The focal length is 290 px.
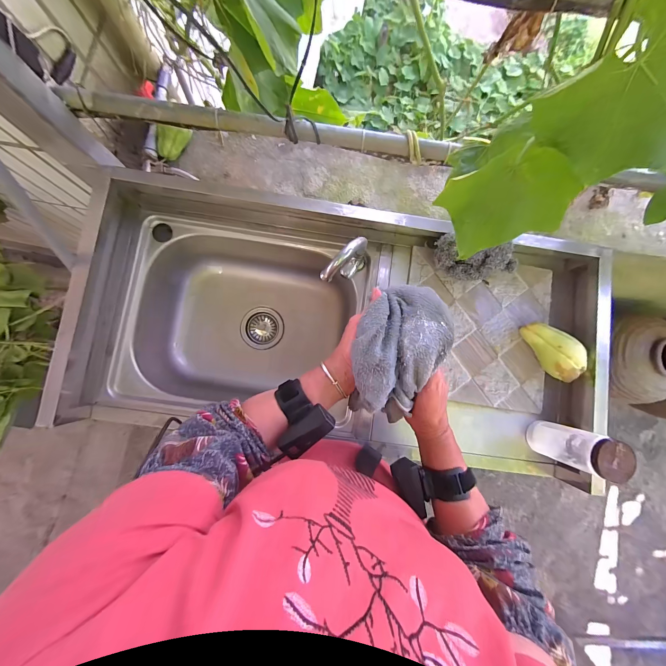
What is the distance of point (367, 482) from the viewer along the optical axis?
0.342 meters

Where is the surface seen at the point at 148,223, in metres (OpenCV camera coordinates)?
(-0.371, -0.219, 0.590)

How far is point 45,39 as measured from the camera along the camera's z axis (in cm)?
47.0

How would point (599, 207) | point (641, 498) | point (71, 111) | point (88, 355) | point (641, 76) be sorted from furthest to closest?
point (641, 498), point (599, 207), point (88, 355), point (71, 111), point (641, 76)

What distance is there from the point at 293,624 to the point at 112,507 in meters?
0.171

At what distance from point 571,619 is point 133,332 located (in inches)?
74.06

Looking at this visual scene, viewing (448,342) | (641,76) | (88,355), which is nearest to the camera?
(641,76)

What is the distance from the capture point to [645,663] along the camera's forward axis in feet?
3.848

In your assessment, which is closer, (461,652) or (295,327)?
(461,652)

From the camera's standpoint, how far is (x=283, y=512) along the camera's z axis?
0.240 metres

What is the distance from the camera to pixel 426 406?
1.221 feet

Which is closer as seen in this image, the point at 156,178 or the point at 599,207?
the point at 156,178

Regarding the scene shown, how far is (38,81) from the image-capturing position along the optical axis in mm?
397

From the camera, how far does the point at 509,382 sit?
584 millimetres

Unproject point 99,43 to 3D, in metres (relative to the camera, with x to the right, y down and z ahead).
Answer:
(-0.442, -0.548, 0.558)

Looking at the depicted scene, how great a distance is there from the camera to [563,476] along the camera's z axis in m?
0.562

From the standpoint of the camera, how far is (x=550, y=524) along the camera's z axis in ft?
4.028

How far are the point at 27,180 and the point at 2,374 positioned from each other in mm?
433

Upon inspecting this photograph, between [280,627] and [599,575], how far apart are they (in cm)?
171.9

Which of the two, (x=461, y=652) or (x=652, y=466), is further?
(x=652, y=466)

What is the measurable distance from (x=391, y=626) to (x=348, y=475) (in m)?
0.142

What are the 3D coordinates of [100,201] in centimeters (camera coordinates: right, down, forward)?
(-40.9, -23.1, 51.7)

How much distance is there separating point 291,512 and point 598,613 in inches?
69.89
